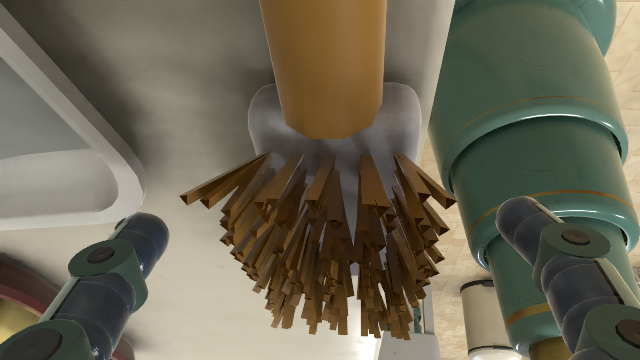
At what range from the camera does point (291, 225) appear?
0.084 m

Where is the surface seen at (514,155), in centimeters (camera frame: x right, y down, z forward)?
(29.2, -3.7, 60.9)

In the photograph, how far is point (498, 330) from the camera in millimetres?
1982

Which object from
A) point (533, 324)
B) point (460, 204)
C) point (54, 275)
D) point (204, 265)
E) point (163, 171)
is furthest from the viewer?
point (460, 204)

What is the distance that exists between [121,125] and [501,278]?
0.591 metres

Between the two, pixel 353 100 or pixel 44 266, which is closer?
pixel 353 100

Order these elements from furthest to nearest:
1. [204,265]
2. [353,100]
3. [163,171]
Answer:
[204,265] → [163,171] → [353,100]

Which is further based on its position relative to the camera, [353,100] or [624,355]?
[353,100]

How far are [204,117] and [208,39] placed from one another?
25mm

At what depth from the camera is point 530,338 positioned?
525 millimetres

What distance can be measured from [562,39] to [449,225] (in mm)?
1185

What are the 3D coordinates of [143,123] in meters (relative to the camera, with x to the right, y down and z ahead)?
(-0.050, -0.016, 0.115)

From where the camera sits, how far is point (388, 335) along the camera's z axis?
135.6 centimetres

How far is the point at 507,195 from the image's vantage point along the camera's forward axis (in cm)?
59.0

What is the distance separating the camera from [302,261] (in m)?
0.110

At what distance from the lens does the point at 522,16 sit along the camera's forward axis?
72.2 cm

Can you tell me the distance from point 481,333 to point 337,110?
2.222 m

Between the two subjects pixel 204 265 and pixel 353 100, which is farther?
pixel 204 265

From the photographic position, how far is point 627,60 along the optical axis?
1.071 meters

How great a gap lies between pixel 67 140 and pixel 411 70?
0.311 feet

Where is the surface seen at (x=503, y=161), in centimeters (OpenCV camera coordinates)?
(27.9, -2.8, 61.7)

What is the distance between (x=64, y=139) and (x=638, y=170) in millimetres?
1730

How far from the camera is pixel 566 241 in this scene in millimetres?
71
